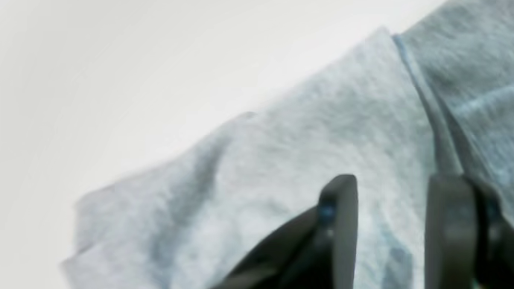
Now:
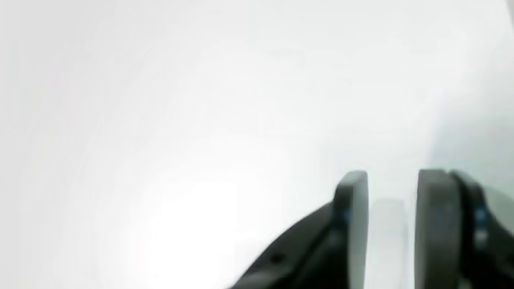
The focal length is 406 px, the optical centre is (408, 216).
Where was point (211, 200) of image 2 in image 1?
out of view
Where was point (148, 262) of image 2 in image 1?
out of view
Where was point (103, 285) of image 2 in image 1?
out of view
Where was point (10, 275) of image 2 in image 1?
out of view
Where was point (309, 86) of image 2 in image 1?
out of view
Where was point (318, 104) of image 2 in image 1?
out of view
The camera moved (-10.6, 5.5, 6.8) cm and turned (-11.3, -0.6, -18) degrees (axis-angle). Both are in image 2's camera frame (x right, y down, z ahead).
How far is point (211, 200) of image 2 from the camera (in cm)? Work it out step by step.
In image 1: out of view, so can't triangulate
Depth ≈ 15.9 cm
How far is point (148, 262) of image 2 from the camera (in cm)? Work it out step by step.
In image 1: out of view, so can't triangulate
Depth ≈ 16.3 cm
